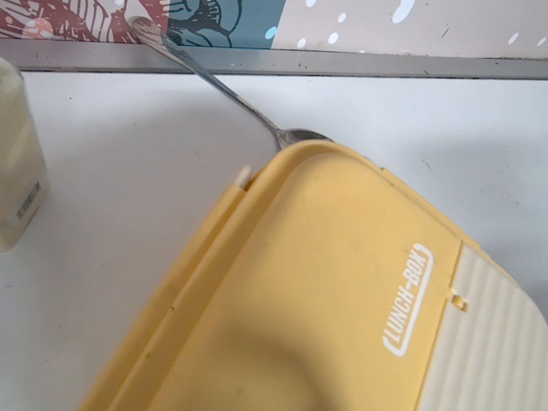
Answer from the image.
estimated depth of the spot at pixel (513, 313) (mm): 167
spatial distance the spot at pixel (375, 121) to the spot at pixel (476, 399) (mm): 205
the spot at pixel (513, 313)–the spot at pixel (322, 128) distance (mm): 158
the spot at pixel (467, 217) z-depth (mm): 306
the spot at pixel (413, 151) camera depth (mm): 307
